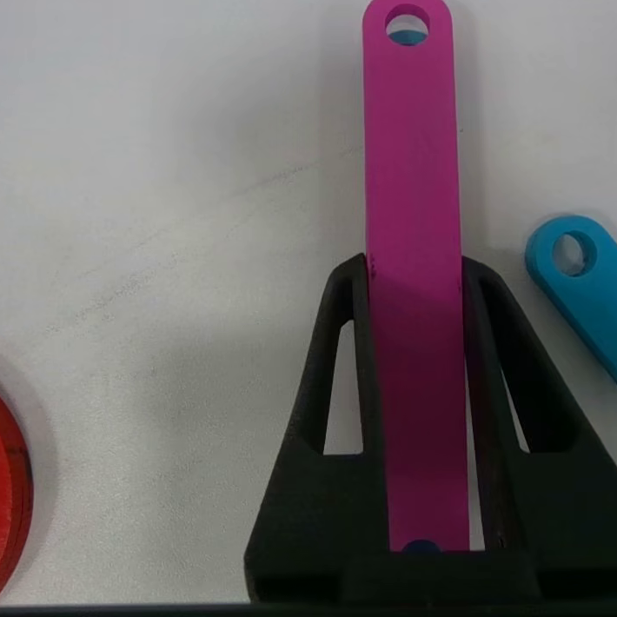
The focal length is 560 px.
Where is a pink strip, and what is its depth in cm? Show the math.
Location: (412, 189)
Endpoints: (369, 272), (460, 269)
Size in pixels = sqrt((460 - 369)^2 + (272 - 269)^2) = 91 px
Real size: about 1.7 cm
Distance from the camera = focal length * real size / size in pixels = 560 * 1.7 / 91 = 10.5 cm
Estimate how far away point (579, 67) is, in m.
0.118
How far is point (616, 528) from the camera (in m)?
0.067
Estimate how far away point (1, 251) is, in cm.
11.4
